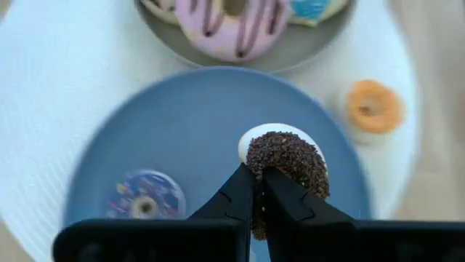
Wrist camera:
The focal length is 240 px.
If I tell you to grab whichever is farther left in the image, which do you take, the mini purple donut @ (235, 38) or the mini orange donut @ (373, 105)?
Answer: the mini purple donut
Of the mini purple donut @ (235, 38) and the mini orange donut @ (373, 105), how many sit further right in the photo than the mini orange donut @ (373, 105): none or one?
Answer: none
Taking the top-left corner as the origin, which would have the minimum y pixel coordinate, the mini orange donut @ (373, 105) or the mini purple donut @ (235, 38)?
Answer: the mini purple donut
